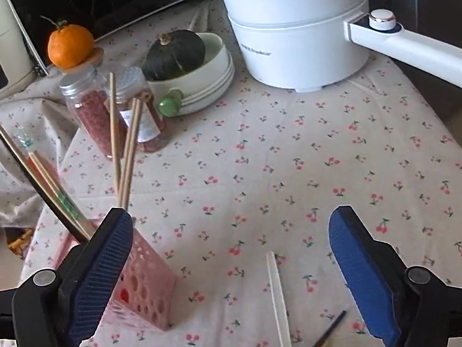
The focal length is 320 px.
[request] Would the white electric pot near (304, 24) be cut away before the middle if you cropped the photo bit by bit from its right side?
[reply] yes
[request] Drag the white electric pot near (304, 24) horizontally toward the nearest side edge of the frame. Which of its sides is at the back, right or left?
[reply] left
